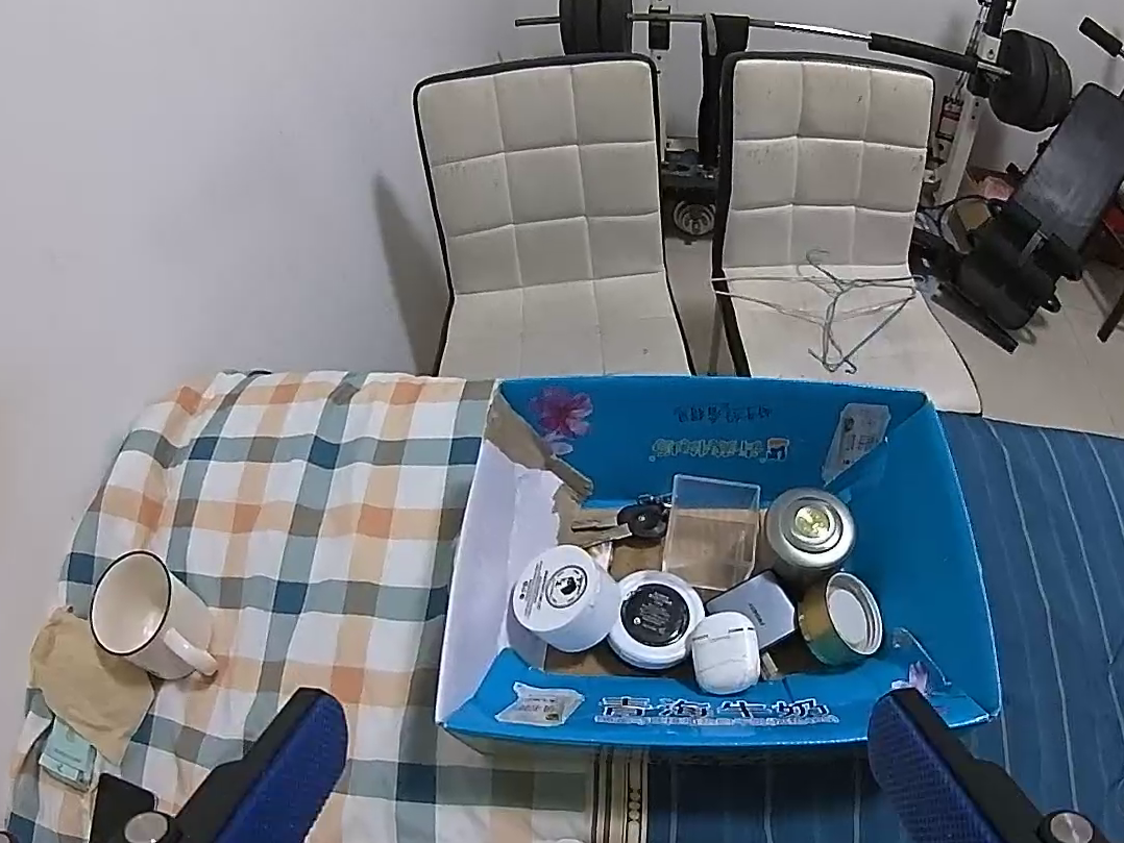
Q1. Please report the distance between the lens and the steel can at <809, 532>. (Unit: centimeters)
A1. Estimated at 43.3 cm.

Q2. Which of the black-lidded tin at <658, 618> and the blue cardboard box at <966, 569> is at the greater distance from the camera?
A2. The more distant is the black-lidded tin.

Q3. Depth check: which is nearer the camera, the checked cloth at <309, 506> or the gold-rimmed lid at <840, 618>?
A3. The gold-rimmed lid sits closer.

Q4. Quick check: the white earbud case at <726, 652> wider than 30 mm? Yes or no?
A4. yes

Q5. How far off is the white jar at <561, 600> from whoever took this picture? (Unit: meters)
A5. That's 0.414 m.

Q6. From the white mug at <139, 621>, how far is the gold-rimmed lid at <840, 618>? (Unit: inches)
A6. They're about 21.6 in apart.

